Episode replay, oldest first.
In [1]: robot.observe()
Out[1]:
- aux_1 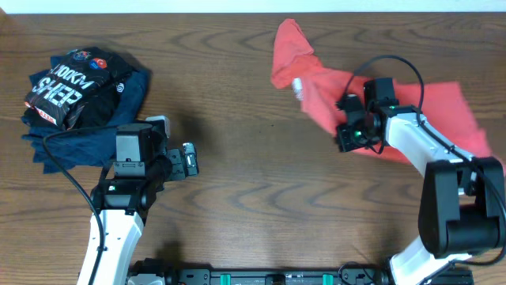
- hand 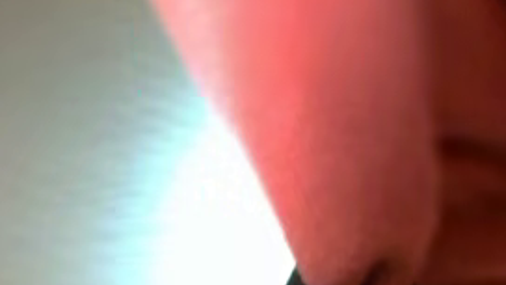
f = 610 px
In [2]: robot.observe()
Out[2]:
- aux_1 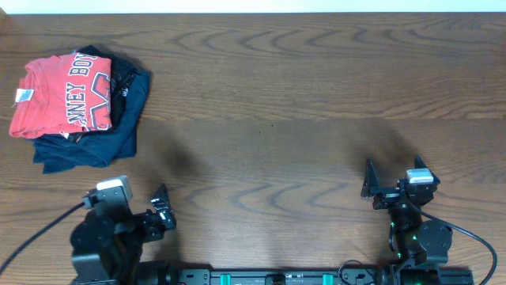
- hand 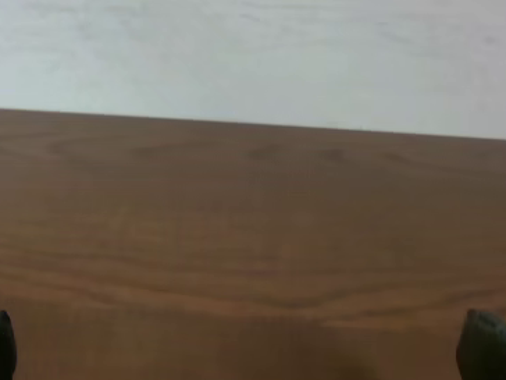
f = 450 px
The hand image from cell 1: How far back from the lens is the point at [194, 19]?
5.0 in.
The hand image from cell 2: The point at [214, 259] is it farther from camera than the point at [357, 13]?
No.
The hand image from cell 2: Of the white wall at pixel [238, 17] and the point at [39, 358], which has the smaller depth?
The point at [39, 358].
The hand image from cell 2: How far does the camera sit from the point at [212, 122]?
24.0 in.
